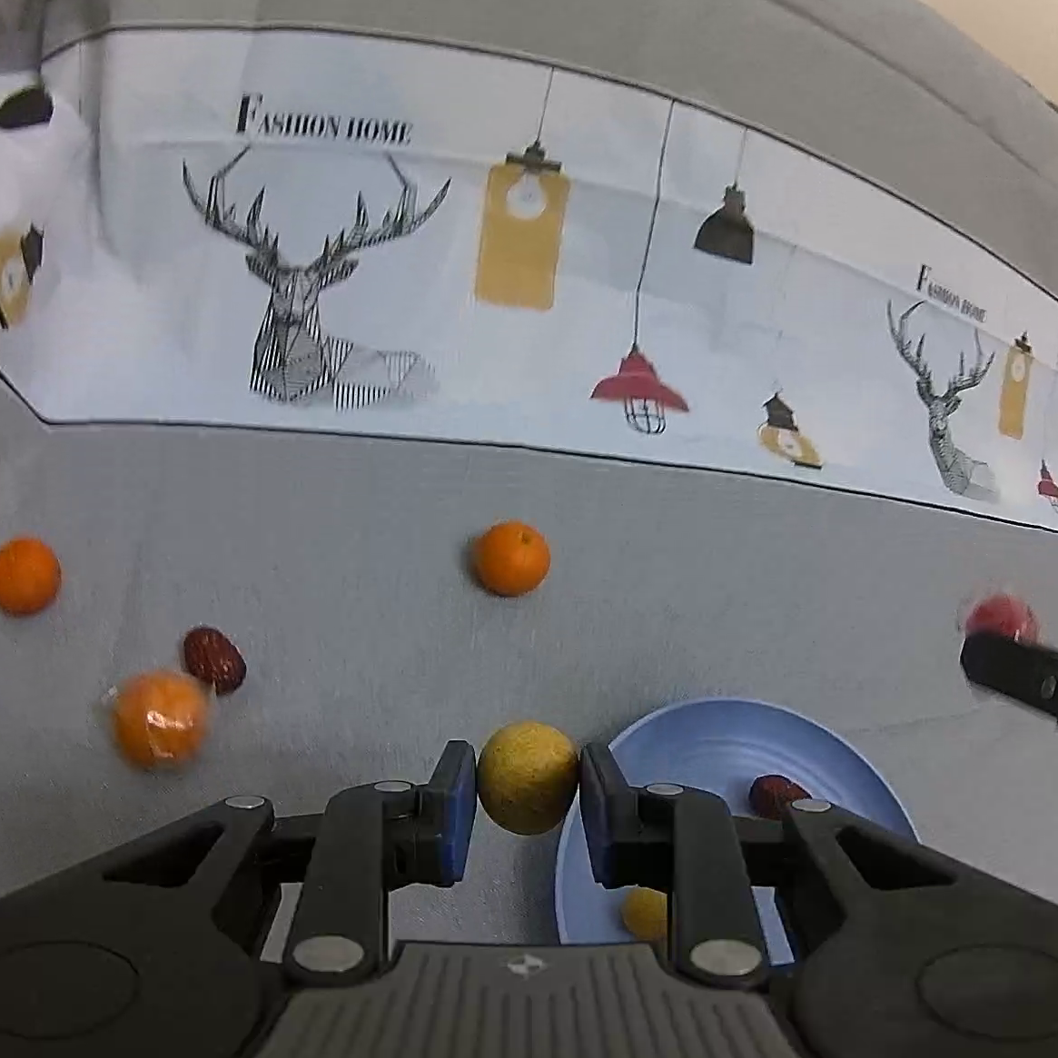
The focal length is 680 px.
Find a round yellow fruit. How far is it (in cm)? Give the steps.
Location: (529, 759)
Edge pixels: (524, 834), (530, 722)
Apparent size = √((530 - 524)² + (834 - 722)²) = 112 px
Real size ≈ 2.5 cm
Depth = focal length × real size / apparent size = 680 × 2.5 / 112 = 15.2 cm
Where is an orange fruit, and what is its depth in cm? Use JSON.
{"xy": [24, 579], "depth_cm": 24.4}
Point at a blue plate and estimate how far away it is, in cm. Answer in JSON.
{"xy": [715, 743], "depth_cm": 31.5}
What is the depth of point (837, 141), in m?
0.455
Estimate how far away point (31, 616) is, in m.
0.257
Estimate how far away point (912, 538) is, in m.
0.507
